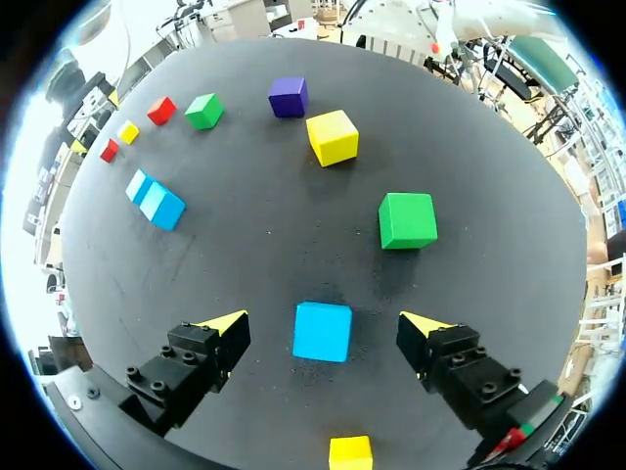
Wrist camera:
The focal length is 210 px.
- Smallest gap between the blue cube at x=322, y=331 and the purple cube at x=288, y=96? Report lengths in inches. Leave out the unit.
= 6.5
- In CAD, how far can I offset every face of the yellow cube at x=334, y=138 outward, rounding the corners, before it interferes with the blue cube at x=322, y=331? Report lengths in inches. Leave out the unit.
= 3.9
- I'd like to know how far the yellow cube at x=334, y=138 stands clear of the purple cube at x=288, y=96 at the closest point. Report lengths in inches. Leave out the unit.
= 1.4
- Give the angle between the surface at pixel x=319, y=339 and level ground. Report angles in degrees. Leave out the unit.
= 2
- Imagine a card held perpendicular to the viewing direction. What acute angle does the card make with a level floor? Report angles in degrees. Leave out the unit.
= 15
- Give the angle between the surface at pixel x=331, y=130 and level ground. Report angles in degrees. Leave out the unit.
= 2
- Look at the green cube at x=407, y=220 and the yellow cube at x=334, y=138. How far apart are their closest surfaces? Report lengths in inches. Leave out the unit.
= 1.9
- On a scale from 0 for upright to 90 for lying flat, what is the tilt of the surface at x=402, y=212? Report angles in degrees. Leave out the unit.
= 89
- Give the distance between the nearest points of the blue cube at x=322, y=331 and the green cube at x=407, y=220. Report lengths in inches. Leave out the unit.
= 1.8
